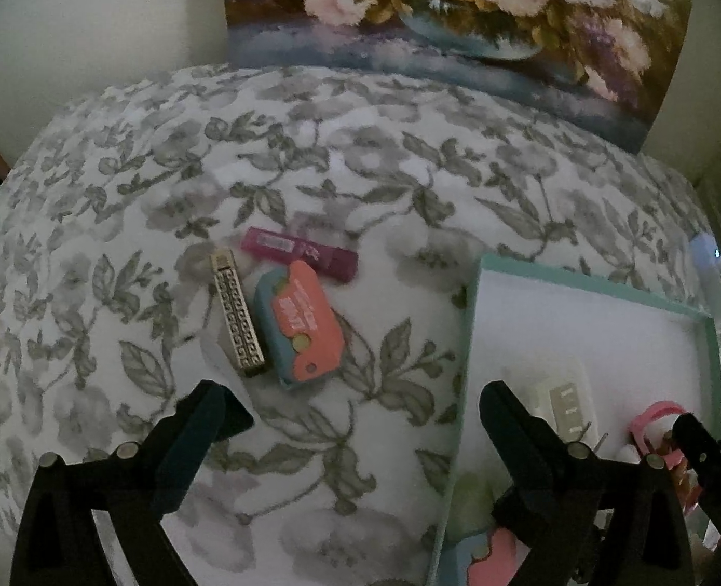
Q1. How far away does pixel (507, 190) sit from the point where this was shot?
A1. Roughly 24.5 centimeters from the viewpoint.

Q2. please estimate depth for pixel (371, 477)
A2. 15.8 centimeters, roughly.

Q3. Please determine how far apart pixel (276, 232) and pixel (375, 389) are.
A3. About 12.2 centimeters apart.

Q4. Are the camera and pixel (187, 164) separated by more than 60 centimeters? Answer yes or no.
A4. No

